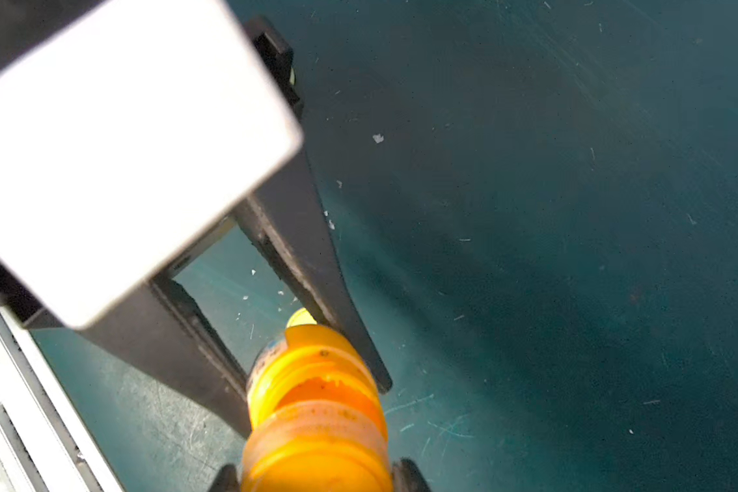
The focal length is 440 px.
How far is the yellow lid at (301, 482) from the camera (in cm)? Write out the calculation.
True span: about 3.0 cm
Edges: (241, 482), (392, 482)
Span in pixels = 392 - 241 = 151 px
Depth = focal length * true span / span in pixels = 440 * 3.0 / 151 = 8.7 cm
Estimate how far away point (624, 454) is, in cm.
22.6
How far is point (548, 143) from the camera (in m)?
0.271
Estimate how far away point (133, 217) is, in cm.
6.1
